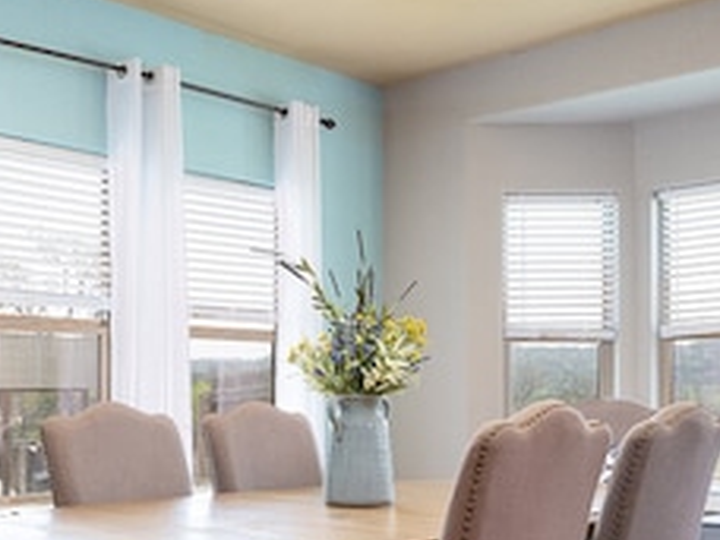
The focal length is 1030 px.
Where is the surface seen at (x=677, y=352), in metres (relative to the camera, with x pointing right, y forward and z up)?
(1.63, 5.46, -0.45)

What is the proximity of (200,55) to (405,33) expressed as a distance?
3.19ft

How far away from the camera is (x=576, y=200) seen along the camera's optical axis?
18.5 ft

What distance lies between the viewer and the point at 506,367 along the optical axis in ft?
18.0

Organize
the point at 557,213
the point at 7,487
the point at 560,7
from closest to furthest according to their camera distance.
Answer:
the point at 7,487 → the point at 560,7 → the point at 557,213

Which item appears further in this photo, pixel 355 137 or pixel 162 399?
pixel 355 137

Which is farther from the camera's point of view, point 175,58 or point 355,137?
point 355,137

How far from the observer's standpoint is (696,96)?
5.14m

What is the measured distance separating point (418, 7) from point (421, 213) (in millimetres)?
1294

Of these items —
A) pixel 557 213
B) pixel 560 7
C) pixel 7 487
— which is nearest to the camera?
pixel 7 487

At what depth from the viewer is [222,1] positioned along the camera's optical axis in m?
4.55

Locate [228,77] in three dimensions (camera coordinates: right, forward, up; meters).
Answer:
(-0.64, 5.01, 0.90)

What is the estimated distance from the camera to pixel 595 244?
5.62 metres

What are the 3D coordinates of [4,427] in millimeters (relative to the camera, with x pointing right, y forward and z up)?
(-1420, 3940, -630)

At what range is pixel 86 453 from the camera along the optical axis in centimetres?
286

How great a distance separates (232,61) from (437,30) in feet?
3.20

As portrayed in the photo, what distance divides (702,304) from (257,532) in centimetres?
377

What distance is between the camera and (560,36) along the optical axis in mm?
5161

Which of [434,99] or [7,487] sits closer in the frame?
[7,487]

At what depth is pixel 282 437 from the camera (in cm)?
340

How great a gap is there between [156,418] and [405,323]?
95 cm

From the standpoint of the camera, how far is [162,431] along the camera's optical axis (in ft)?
10.2

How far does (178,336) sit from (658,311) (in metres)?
2.59
